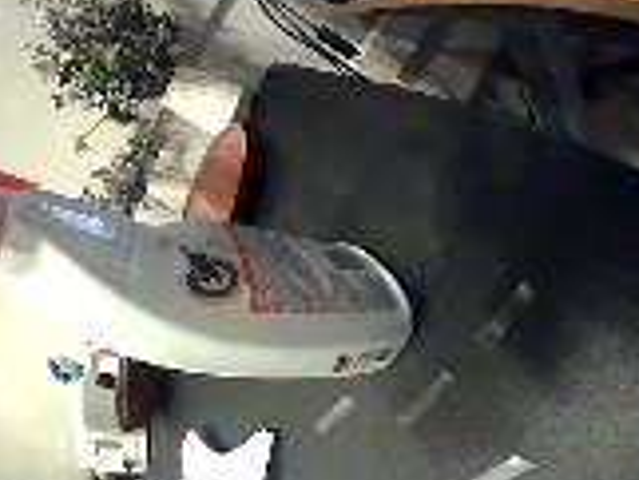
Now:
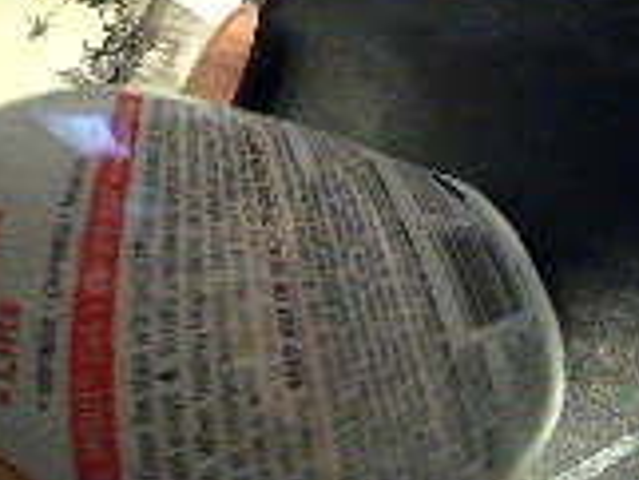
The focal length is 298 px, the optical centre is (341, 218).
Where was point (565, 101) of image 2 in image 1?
[403, 197]
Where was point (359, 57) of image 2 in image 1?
[310, 171]
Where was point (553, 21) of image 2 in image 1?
[403, 146]
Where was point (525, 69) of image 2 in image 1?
[387, 180]
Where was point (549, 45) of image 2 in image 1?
[399, 163]
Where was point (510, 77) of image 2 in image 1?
[380, 186]
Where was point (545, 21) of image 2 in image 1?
[399, 147]
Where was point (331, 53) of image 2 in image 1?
[295, 167]
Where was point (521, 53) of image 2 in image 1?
[386, 170]
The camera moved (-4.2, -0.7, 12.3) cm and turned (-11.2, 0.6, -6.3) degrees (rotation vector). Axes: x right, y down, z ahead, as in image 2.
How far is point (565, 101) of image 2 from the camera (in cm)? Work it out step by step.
In image 1: (403, 197)
Lens distortion: too large to triangulate
Depth: about 9.9 cm
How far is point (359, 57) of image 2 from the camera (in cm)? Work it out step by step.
In image 1: (310, 171)
Lens distortion: too large to triangulate
Depth: about 19.6 cm
